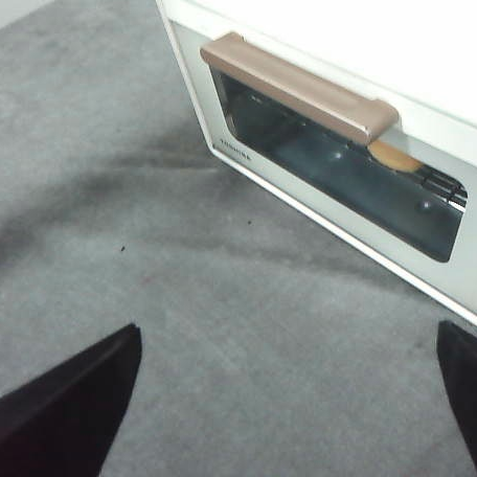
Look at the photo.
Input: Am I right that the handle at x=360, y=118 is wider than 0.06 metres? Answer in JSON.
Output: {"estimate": false}
